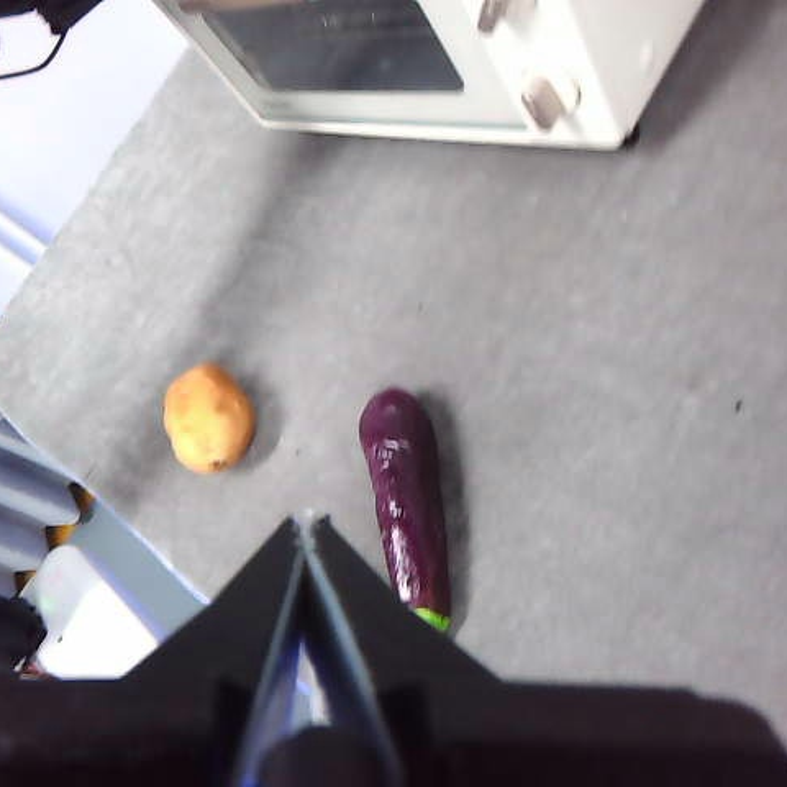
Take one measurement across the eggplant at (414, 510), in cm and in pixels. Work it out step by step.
Actual size ≈ 4.0 cm
Endpoints: (377, 518), (443, 504)
Apparent size = √((443 - 377)² + (518 - 504)²) = 67 px
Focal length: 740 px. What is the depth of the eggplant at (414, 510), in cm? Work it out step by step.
Depth = focal length × actual size / apparent size = 740 × 4.0 / 67 = 44.2 cm
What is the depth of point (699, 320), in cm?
40.6
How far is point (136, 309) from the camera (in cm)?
72.6
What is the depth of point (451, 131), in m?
0.532
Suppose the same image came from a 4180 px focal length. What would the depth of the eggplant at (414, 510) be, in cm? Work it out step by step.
Depth = focal length × actual size / apparent size = 4180 × 4.0 / 67 = 249.6 cm
